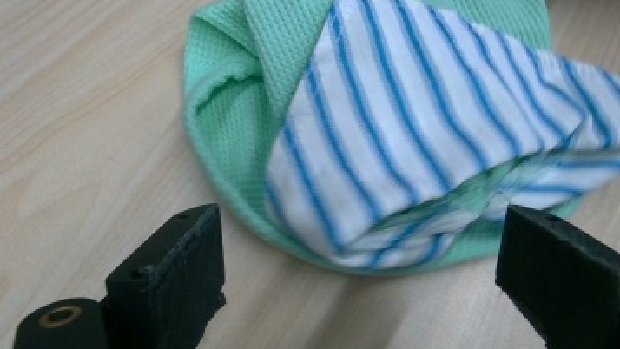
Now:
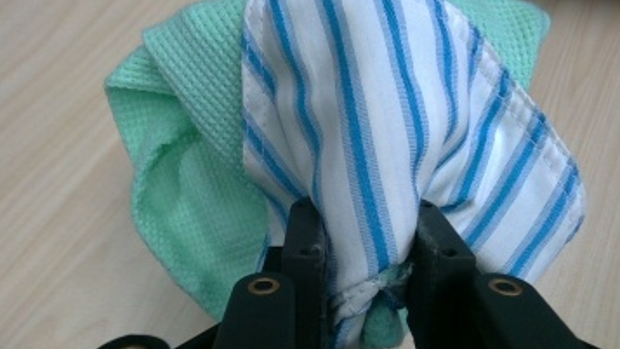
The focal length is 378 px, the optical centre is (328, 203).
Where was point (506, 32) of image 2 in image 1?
out of view
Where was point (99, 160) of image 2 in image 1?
[36, 76]
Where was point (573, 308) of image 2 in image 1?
out of view
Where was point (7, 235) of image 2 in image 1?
out of view
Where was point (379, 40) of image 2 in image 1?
out of view
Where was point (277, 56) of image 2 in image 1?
out of view
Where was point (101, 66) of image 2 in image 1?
out of view
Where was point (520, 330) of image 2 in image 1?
on the gripper
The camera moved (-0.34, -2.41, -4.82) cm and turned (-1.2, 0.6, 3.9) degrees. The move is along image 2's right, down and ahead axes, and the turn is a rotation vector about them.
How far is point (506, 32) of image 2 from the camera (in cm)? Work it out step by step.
Same point in image 1: out of view, so can't triangulate
Depth ~ 12.2 cm
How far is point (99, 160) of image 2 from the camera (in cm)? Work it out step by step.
Same point in image 1: (36, 76)
Lens distortion: small
Without the rotation = (36, 76) rotated by (1.2, -0.6, -3.9) degrees = (19, 87)
Shift in x = 19 - 99 = -80 px
Pixels from centre = 19 - 328 = -309 px
Depth = (focal length * move right - pixels from centre * move ahead) / shift = (378 * (-0.34) - (-309) * (-4.82)) / (-80) = (-128.52 - 1489.38) / (-80) = -1617.9 / (-80) = 20.2 cm
